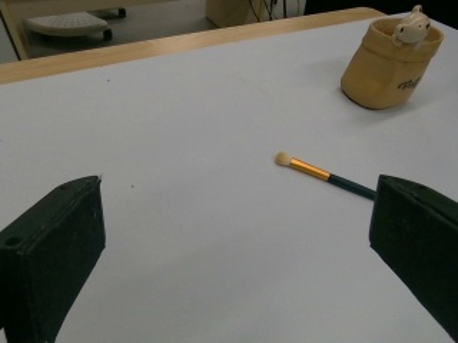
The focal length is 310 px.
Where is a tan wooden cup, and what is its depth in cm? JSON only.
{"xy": [387, 67], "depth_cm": 32.2}
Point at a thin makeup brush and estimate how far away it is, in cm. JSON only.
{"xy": [285, 160], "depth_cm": 28.4}
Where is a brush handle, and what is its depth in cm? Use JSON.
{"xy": [337, 180], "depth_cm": 27.0}
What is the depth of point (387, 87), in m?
0.33
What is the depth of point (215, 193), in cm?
25.9
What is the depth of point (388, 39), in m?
0.31
